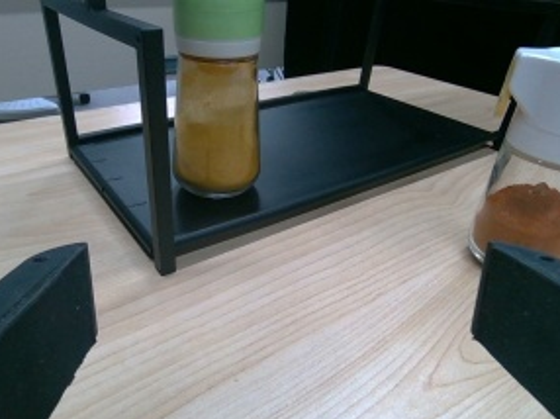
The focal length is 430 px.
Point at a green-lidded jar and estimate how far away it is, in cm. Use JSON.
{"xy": [218, 24], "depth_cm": 28.8}
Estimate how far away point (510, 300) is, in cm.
8.8
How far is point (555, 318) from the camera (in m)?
0.08
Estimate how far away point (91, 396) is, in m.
0.23
